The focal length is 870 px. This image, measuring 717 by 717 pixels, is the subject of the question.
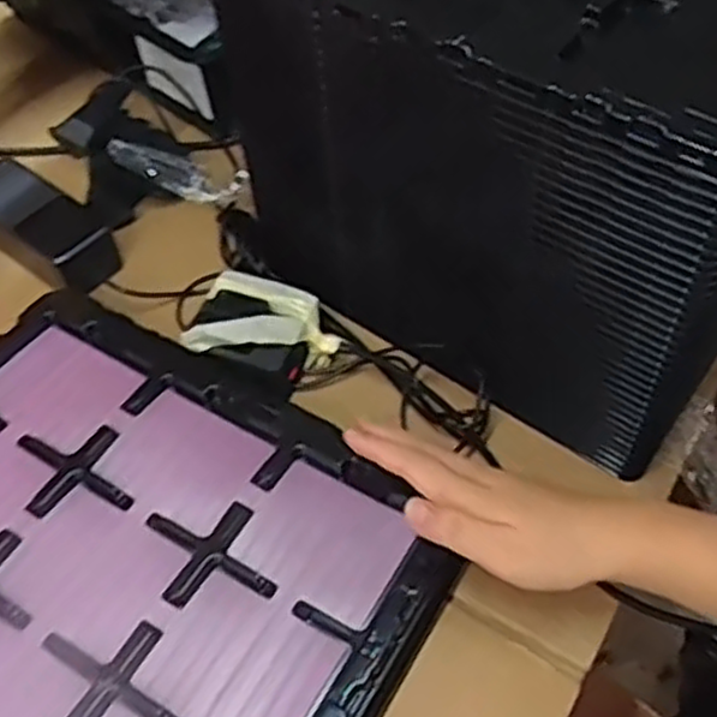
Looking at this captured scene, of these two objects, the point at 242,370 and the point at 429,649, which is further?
the point at 242,370

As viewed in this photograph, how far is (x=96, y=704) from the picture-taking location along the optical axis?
1.538 ft

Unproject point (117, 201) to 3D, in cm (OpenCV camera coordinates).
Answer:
(-20.2, -13.3, 73.0)

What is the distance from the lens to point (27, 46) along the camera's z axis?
2.766 ft

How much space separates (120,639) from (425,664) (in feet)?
0.568

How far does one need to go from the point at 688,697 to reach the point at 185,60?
948 millimetres

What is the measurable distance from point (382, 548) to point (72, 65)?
22.57 inches

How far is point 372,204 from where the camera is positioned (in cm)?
55.6

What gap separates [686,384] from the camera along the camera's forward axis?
530 mm

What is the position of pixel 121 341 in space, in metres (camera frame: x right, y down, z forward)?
(-0.161, -0.013, 0.602)

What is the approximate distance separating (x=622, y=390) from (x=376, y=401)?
17.6 cm

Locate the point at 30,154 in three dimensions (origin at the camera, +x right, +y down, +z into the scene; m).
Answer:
(-0.278, -0.174, 0.741)

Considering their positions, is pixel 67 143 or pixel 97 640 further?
pixel 67 143

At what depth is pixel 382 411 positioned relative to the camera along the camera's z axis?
2.033ft

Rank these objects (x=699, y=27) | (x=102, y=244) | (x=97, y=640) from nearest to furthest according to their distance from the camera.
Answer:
1. (x=699, y=27)
2. (x=97, y=640)
3. (x=102, y=244)

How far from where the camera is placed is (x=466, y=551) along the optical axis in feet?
1.521

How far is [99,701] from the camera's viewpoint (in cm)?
47.0

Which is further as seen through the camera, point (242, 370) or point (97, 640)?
point (242, 370)

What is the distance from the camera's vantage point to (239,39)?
1.698 ft

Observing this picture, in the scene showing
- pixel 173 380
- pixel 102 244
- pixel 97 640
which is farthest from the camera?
pixel 102 244

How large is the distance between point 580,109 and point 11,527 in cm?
39.7

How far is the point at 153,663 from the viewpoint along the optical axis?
18.94 inches

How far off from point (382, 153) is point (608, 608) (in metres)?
0.305
